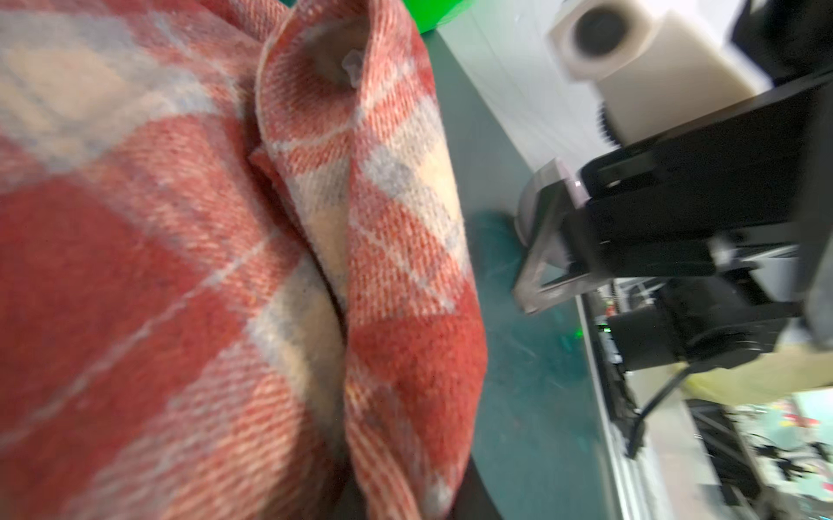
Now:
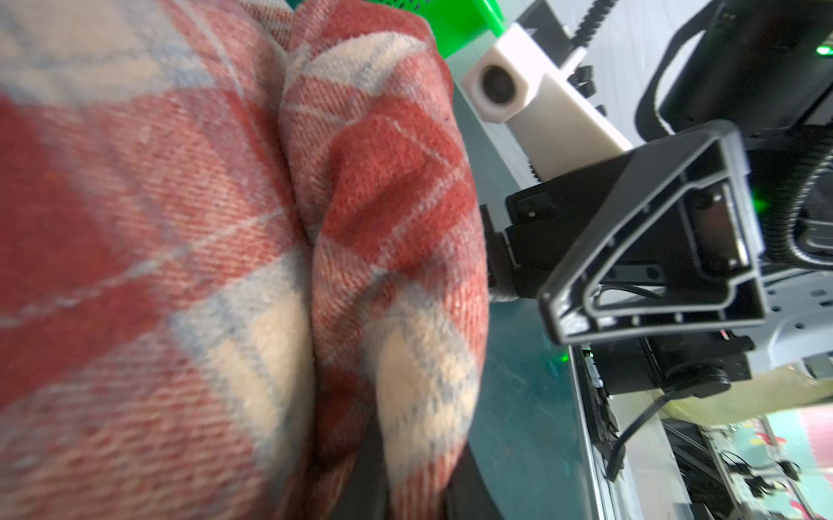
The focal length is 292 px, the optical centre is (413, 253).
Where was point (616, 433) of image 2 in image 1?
[636, 410]
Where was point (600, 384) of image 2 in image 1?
[618, 359]
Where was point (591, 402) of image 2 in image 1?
[608, 378]
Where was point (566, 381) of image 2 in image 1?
[581, 357]
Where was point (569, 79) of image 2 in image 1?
moved
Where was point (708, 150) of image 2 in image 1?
moved
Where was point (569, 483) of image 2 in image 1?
[586, 460]
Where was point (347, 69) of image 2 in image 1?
out of view
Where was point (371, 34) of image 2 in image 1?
out of view
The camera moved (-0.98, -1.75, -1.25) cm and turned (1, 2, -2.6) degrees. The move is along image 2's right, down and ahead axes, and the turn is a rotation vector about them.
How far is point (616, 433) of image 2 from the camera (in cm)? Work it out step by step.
Same point in image 1: (636, 410)
Lens distortion: small, but non-square pixels can throw off triangulation
Depth ≈ 33.2 cm
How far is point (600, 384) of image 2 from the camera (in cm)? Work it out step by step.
Same point in image 1: (618, 359)
Lens distortion: small, but non-square pixels can throw off triangulation
Depth ≈ 37.3 cm
